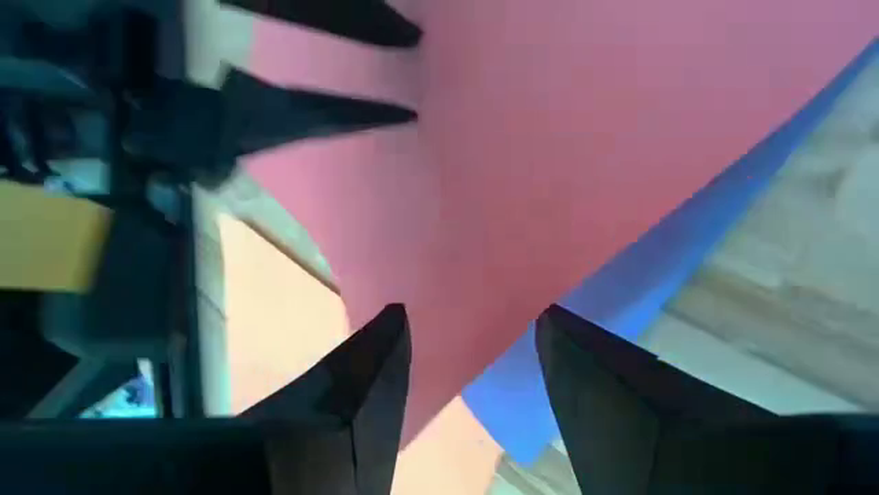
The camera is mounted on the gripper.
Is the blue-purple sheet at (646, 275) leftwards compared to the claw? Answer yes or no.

No

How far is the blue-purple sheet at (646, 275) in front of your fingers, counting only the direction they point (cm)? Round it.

3 cm

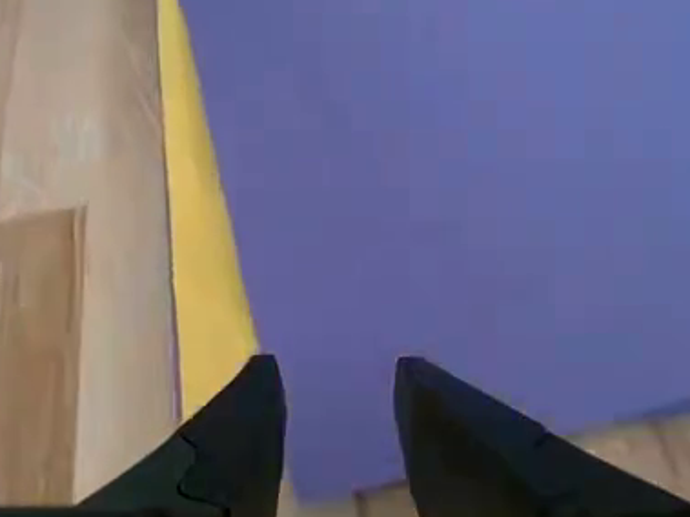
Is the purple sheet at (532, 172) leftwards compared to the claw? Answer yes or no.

No

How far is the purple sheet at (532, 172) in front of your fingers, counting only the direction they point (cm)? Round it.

6 cm

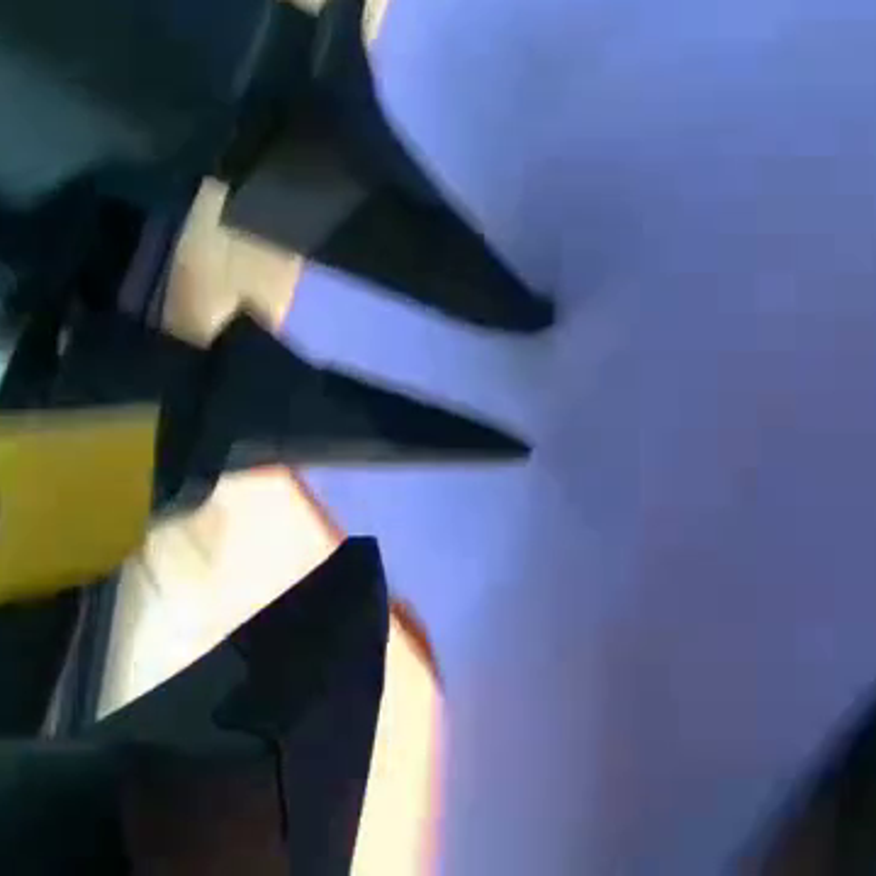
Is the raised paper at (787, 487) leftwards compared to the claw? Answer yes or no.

No

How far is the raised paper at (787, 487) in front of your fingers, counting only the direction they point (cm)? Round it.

3 cm

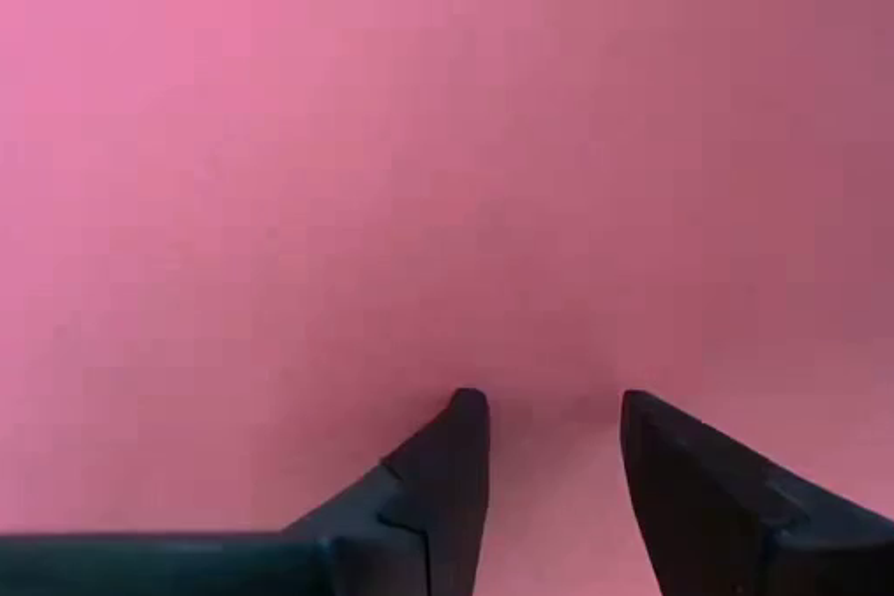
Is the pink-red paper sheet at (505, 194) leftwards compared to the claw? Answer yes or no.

Yes

